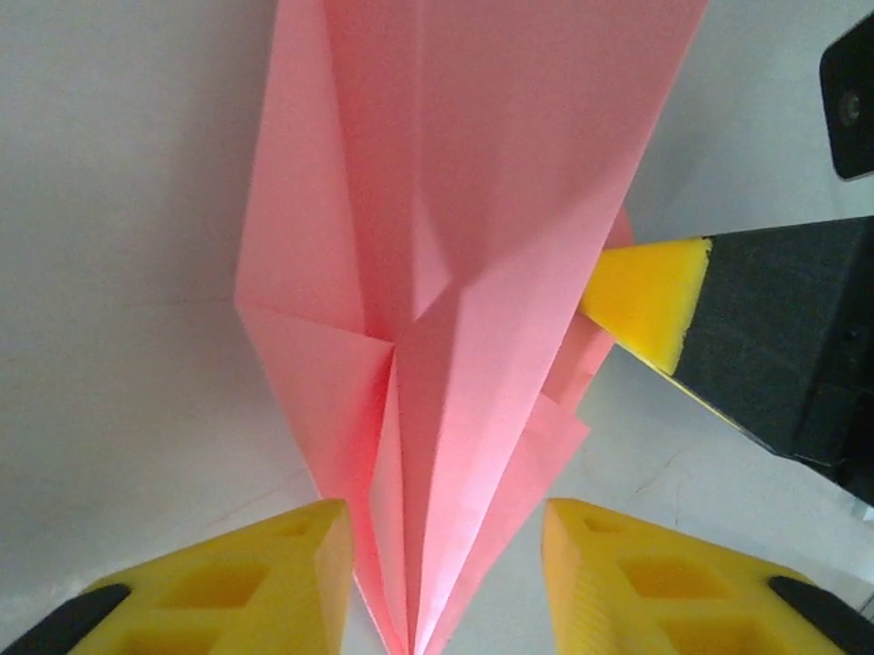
Are the gripper fingertips closer than 100 mm to the salmon-pink paper sheet at pixel (505, 156)? (yes/no)
Yes
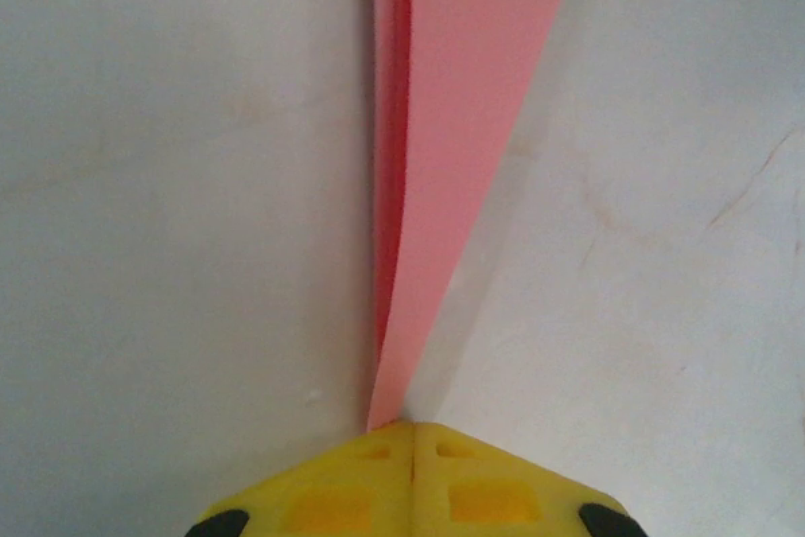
Are the gripper fingertips closer than 50 mm to the pink paper at pixel (479, 7)? (yes/no)
No
